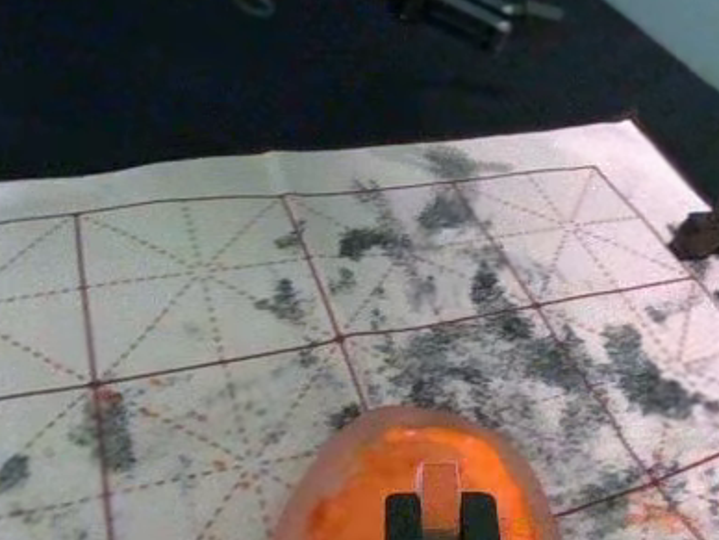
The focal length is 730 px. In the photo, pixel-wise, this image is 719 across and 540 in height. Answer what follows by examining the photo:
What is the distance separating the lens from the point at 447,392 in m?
0.30

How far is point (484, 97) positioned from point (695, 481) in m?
0.29

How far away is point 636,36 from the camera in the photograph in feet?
1.95

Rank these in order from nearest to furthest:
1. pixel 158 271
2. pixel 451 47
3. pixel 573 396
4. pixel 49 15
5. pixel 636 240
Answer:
pixel 573 396 → pixel 158 271 → pixel 636 240 → pixel 49 15 → pixel 451 47

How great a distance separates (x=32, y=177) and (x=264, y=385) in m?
0.17

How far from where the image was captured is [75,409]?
27.6cm

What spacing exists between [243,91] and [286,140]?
5.4cm

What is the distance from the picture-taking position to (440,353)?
317 millimetres

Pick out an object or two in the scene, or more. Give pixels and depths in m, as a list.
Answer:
- block (438, 500): 0.152 m

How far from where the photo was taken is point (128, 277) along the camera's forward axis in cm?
32.7

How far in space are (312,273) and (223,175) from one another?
85 mm

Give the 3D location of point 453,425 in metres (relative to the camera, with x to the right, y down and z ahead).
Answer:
(0.035, 0.058, 0.270)

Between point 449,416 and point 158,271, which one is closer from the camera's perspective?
point 449,416

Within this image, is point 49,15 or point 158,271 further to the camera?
point 49,15

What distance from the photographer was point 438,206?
1.292 ft

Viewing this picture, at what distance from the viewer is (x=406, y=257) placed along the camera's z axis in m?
0.36

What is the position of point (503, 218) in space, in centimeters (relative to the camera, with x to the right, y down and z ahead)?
(7.8, -2.8, 39.3)

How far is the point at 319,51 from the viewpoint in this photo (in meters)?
0.50
